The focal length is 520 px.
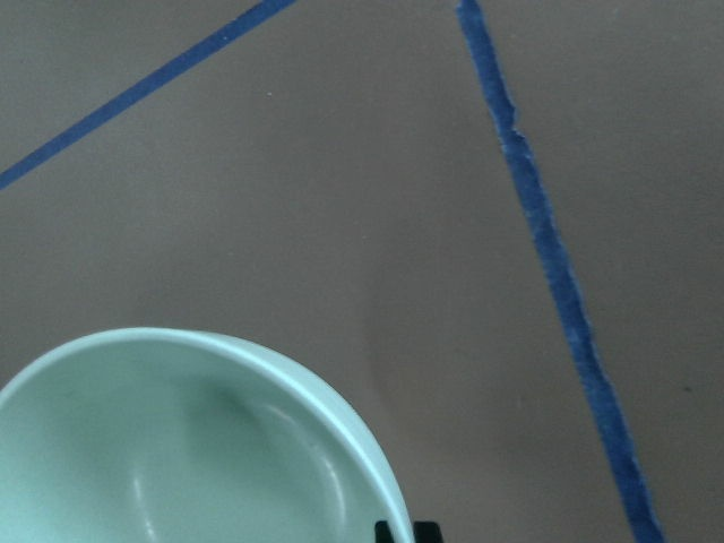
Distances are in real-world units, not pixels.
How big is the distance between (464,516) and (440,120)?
16.2 cm

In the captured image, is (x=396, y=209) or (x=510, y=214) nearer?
(x=510, y=214)

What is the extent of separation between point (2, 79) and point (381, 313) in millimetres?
307

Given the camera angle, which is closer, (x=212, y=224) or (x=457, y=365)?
(x=457, y=365)

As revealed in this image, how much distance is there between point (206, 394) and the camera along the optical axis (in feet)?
0.660

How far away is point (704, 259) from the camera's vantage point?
0.581 feet

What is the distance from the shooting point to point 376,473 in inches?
6.56

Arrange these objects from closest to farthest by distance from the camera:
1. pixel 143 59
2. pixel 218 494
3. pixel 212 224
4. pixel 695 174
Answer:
pixel 695 174
pixel 218 494
pixel 212 224
pixel 143 59

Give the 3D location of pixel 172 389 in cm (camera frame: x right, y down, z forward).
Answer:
(-7.2, 4.5, 19.8)

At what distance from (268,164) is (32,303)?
0.639ft

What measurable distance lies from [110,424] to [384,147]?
155mm

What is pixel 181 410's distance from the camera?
20.1cm

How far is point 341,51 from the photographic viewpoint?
9.28 inches

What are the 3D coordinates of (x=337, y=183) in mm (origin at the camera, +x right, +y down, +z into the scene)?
(-12, -39, 237)

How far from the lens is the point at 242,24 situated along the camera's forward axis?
259mm

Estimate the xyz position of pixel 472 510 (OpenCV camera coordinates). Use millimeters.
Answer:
(44, 97, 211)

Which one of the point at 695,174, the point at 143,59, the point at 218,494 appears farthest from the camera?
the point at 143,59

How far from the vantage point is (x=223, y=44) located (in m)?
0.264

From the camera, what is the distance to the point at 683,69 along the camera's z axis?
0.589ft

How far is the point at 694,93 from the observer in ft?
0.584

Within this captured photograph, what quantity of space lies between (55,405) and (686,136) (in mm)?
239

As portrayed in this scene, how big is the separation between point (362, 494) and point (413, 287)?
0.083 meters

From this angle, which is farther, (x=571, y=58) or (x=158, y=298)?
(x=158, y=298)
